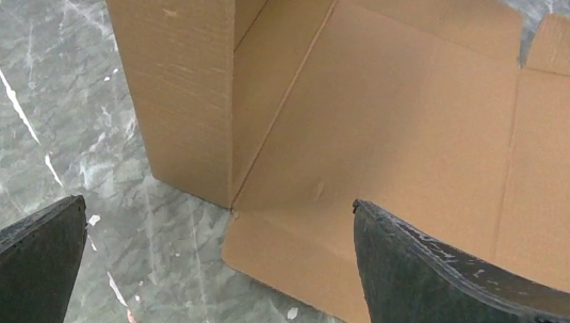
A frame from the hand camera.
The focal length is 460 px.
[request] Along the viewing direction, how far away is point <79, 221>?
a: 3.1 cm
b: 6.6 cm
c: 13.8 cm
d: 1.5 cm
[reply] c: 13.8 cm
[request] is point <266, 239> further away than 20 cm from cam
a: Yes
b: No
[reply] a: Yes
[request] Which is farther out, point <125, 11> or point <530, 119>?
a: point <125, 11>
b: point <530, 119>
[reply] b: point <530, 119>
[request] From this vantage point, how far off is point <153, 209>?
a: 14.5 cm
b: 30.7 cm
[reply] b: 30.7 cm
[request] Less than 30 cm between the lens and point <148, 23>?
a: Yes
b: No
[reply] a: Yes
